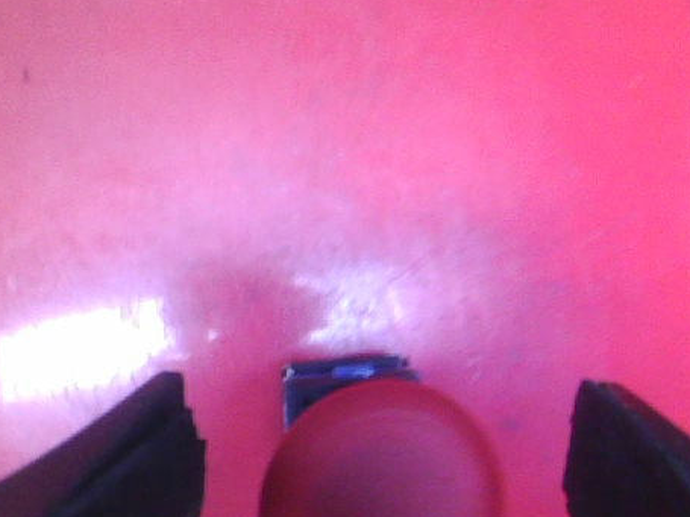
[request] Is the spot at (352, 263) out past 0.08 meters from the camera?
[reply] yes
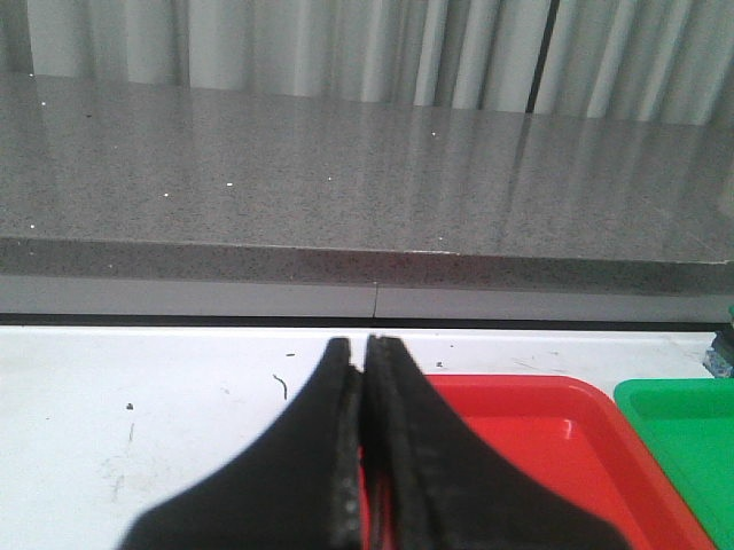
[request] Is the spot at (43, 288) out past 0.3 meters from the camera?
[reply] yes
